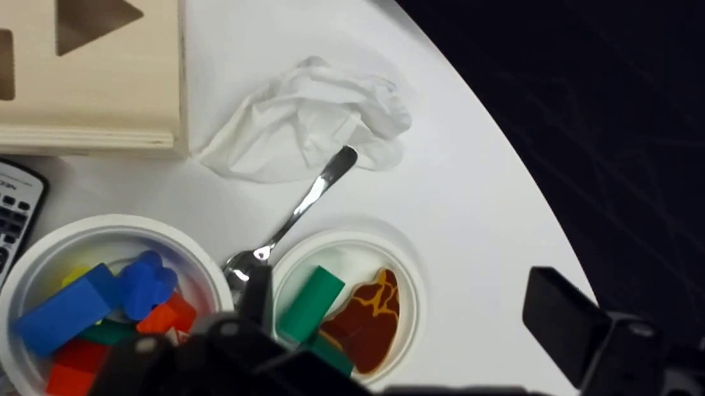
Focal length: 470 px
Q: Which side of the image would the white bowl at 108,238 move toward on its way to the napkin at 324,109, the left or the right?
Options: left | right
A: right
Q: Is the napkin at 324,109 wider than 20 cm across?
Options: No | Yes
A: No
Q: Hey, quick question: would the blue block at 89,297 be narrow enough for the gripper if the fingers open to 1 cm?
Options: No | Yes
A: No
